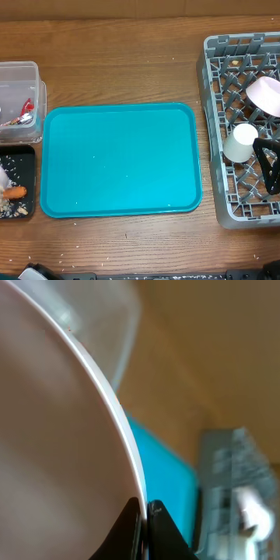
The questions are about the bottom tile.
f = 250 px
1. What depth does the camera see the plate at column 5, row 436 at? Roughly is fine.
Depth: 0.11 m.
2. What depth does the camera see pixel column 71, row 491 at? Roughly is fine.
Depth: 0.11 m.
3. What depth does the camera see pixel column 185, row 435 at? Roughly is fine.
Depth: 0.63 m.
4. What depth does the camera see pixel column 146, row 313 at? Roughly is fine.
Depth: 0.56 m.
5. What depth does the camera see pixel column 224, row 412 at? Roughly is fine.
Depth: 0.88 m.
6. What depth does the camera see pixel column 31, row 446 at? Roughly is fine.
Depth: 0.11 m.
